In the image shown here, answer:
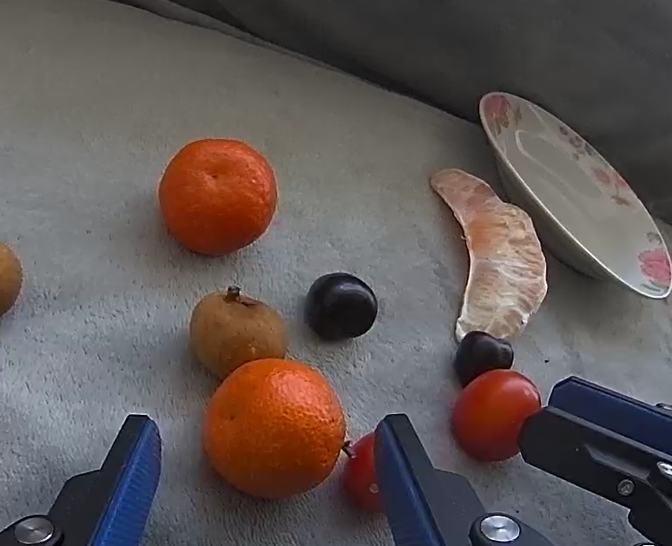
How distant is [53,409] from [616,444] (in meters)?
0.16

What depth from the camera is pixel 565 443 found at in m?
0.14

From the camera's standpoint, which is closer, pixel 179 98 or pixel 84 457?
pixel 84 457

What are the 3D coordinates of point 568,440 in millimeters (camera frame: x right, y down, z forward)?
(71, 49, 144)

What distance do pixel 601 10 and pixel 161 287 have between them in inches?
13.19

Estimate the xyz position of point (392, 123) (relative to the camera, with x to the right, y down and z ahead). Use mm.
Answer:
(35, -89, 309)

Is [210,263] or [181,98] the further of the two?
[181,98]

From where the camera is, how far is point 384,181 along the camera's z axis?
10.39 inches

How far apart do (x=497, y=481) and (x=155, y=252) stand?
14.7 centimetres

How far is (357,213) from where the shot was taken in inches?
9.36

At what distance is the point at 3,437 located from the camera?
111 mm

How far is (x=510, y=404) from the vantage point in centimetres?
17.2

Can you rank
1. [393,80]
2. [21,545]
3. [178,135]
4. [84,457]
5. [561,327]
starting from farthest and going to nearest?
1. [393,80]
2. [561,327]
3. [178,135]
4. [84,457]
5. [21,545]

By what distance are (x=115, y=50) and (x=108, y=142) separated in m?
0.07

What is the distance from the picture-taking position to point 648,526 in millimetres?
115

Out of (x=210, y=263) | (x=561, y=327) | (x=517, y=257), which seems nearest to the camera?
(x=210, y=263)

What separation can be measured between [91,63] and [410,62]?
0.660 feet

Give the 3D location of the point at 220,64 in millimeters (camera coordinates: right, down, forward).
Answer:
(-59, -113, 267)

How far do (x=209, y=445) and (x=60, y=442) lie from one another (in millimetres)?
39

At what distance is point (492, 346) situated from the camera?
0.20 meters

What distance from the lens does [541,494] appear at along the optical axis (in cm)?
18.3

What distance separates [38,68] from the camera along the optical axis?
0.662ft

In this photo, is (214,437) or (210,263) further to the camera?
(210,263)
